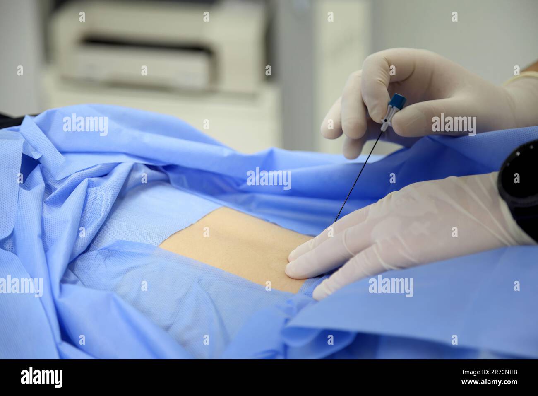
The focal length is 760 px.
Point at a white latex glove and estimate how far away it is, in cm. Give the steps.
Position in the image: (410, 232)
Edges: (285, 269), (505, 204)
Apparent size = √((505 - 285)² + (269 - 204)²) = 229 px
Physical size ≈ 17.2 cm
Distance = focal length × physical size / apparent size = 760 × 17.2 / 229 = 57.1 cm
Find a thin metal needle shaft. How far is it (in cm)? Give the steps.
Position in the image: (358, 176)
Edges: (335, 221), (382, 131)
Apparent size = √((382 - 335)² + (221 - 131)²) = 102 px
Physical size ≈ 8.6 cm
Distance = focal length × physical size / apparent size = 760 × 8.6 / 102 = 64.1 cm
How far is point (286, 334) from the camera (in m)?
0.521
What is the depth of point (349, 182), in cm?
67.3
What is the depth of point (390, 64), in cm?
65.8
